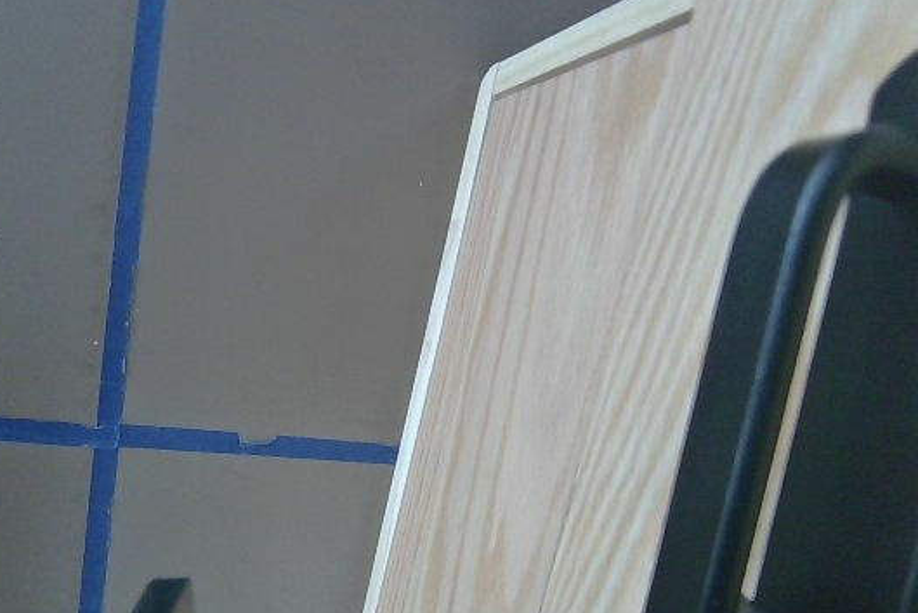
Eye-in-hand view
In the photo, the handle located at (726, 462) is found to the right of the gripper.
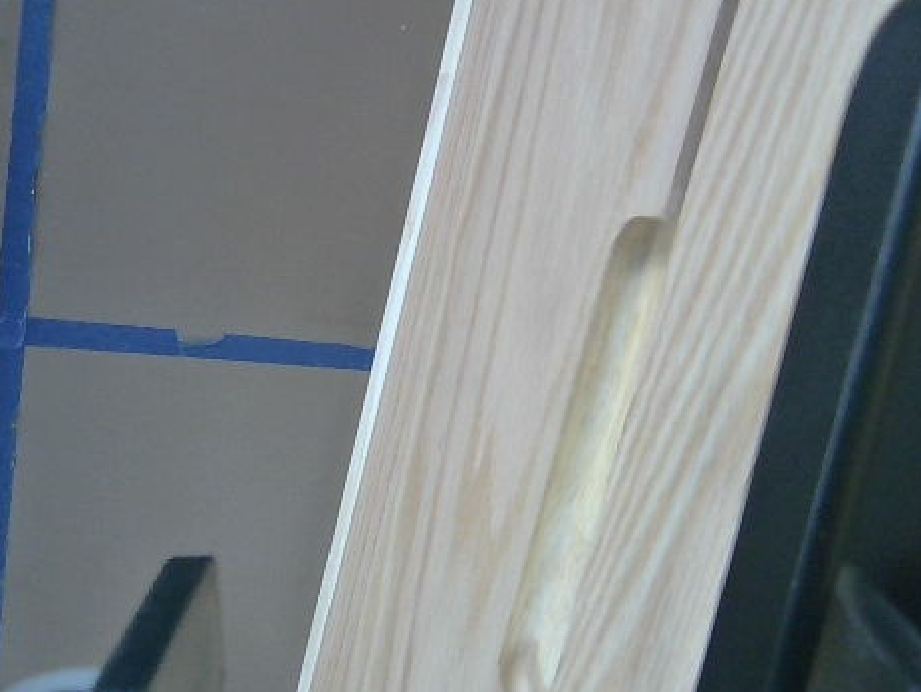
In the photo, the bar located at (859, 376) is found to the right of the gripper.
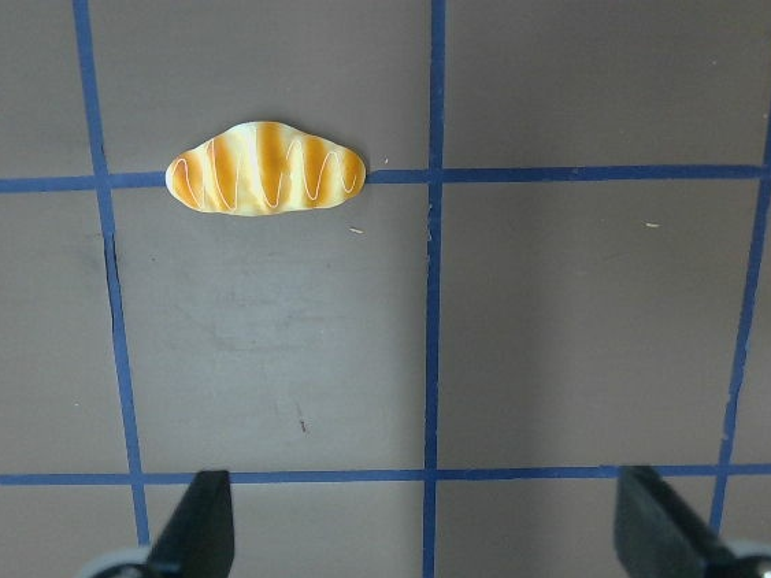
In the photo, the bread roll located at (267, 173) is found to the left of the gripper.
